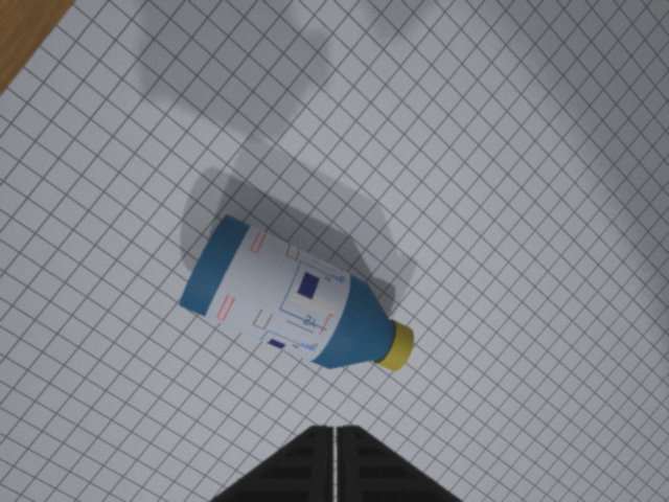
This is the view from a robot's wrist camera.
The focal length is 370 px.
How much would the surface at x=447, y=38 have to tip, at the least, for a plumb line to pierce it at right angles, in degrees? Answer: ~0 deg.
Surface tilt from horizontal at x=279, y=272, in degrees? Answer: ~34 deg.
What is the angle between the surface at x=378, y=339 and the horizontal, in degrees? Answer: ~34 deg.
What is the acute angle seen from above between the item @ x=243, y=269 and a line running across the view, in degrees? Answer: ~27 deg.
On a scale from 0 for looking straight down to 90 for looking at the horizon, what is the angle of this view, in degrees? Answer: ~12 deg.
